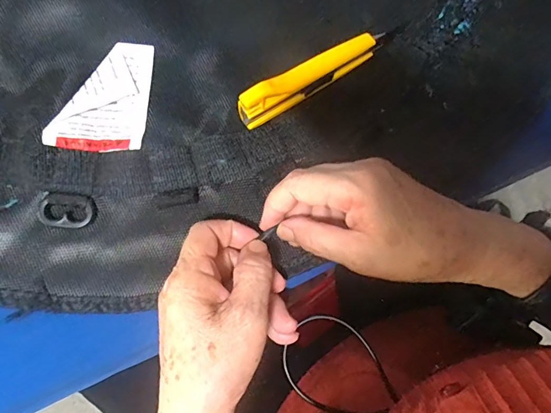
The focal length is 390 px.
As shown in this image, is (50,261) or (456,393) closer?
(456,393)

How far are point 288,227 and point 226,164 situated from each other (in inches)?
3.05

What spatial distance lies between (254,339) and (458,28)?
0.32m

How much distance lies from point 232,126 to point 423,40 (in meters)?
0.19

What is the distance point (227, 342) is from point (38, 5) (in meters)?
0.31

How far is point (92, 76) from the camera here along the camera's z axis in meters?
0.32

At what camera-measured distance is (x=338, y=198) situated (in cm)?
24.9

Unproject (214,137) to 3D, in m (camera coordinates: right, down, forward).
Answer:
(-0.050, -0.056, 0.319)

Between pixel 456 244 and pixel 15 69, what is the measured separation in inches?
14.06

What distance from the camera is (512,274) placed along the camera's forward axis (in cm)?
24.2

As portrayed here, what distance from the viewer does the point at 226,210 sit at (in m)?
0.31

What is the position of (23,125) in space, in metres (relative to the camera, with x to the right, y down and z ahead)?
(-0.199, -0.064, 0.311)

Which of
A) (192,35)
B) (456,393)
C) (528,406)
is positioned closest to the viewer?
(528,406)

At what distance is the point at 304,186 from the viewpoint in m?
0.26

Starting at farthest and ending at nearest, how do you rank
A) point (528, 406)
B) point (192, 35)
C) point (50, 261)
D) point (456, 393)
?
point (192, 35)
point (50, 261)
point (456, 393)
point (528, 406)

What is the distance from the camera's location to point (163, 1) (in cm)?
33.2

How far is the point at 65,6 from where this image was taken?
1.056ft

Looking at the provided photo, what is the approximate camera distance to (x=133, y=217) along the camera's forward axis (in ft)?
1.00

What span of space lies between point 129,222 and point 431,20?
31.1cm

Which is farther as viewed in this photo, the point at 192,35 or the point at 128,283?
the point at 192,35

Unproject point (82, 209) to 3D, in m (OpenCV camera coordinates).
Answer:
(-0.149, 0.002, 0.302)

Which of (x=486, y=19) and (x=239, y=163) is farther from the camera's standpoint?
(x=486, y=19)

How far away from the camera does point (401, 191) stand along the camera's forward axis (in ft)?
0.79
